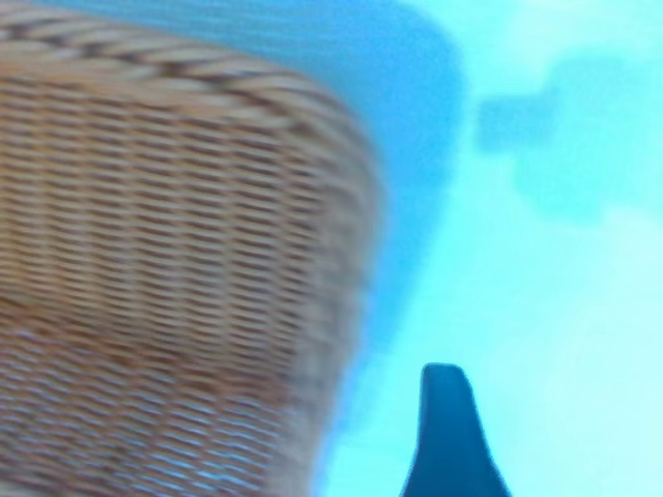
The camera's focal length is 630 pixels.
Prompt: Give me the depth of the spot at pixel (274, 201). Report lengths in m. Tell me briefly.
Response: 0.243 m or so.

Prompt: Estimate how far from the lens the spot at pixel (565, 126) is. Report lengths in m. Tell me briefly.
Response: Close to 0.210 m.

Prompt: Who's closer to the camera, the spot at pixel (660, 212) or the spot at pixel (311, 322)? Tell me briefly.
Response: The spot at pixel (660, 212) is nearer the lens.

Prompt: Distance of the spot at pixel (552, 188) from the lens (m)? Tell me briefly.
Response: The spot at pixel (552, 188) sits about 0.220 m away.

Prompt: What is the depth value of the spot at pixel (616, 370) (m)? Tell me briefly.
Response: Estimated at 0.243 m.

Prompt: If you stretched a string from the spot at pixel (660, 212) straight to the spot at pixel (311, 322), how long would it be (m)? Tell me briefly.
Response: Estimated: 0.137 m.

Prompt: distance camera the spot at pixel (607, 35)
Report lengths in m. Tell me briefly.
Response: It's about 0.194 m away.

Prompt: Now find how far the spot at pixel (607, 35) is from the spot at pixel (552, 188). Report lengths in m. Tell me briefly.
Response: About 0.052 m apart.

